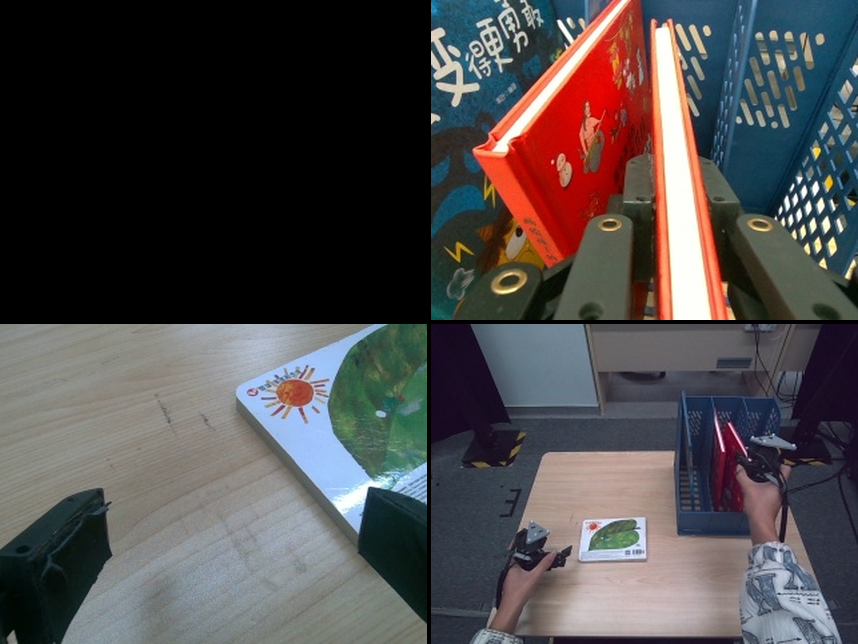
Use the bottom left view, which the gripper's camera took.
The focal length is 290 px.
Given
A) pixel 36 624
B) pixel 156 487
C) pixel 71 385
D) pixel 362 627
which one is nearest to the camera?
pixel 36 624

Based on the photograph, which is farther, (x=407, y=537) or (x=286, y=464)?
(x=286, y=464)

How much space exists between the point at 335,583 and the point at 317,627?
0.068 feet

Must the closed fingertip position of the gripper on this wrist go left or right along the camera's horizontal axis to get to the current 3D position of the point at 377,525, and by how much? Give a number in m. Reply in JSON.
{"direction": "right", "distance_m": 0.041}

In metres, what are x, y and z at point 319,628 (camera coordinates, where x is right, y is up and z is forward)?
(0.044, -0.060, 0.121)

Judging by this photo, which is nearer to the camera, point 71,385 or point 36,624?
point 36,624

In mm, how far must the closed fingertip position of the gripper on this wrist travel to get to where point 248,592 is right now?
45

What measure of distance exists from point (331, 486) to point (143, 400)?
13.0 cm

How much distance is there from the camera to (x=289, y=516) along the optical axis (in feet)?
0.481

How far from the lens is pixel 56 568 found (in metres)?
0.063

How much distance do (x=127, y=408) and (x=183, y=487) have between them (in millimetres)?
74

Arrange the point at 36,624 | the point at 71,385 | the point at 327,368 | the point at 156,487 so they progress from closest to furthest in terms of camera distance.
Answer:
the point at 36,624 < the point at 156,487 < the point at 327,368 < the point at 71,385

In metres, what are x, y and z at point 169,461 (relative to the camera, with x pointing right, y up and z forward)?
(-0.025, 0.013, 0.167)

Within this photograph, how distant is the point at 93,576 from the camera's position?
8.1cm

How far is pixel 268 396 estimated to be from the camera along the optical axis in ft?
0.577

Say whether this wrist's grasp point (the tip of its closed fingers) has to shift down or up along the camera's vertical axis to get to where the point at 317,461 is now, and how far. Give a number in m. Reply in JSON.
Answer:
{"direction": "up", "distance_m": 0.019}

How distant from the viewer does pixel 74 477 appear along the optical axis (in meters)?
0.164

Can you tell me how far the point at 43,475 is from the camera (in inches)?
6.54

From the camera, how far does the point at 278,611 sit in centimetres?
12.5

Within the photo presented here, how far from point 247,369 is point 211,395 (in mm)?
35

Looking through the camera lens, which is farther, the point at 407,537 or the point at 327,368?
the point at 327,368

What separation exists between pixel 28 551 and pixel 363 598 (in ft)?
0.419

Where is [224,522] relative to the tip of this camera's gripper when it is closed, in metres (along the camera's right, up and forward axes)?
(0.001, -0.012, 0.033)

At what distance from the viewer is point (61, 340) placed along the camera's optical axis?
0.236 metres

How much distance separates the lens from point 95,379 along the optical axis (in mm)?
208

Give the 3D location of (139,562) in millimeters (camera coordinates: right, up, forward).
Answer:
(-36, -38, 138)
